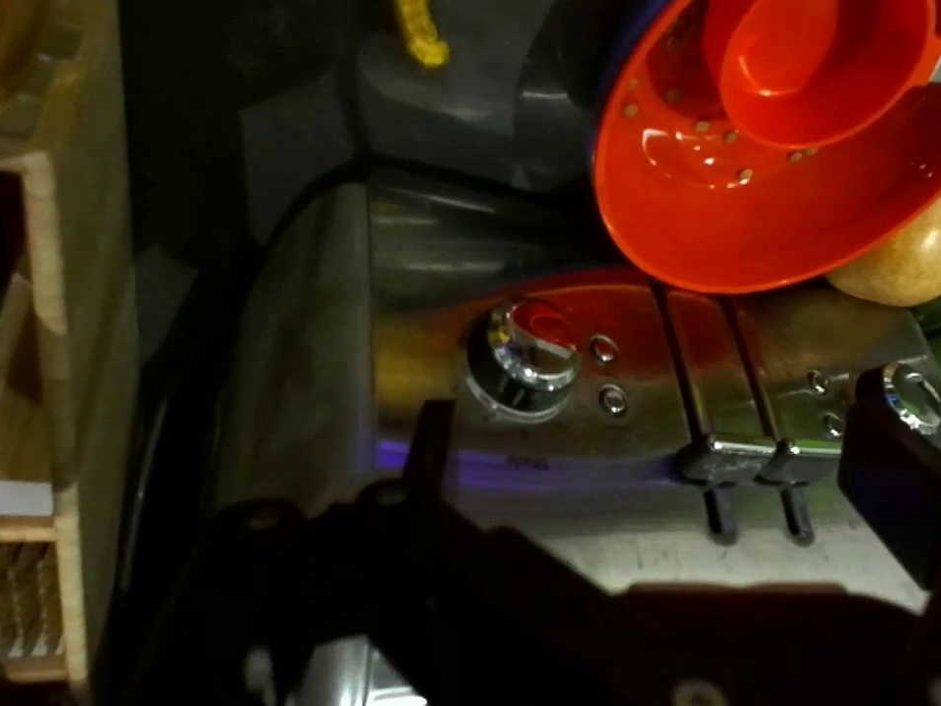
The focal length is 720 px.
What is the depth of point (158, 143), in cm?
24.9
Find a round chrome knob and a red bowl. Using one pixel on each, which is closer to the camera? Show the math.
Round chrome knob: at (521, 344), depth ≈ 20.9 cm
Red bowl: at (739, 217), depth ≈ 28.4 cm
Compare the depths: 20.9 < 28.4
Answer: round chrome knob
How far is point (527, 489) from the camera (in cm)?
19.9
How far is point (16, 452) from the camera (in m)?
0.24
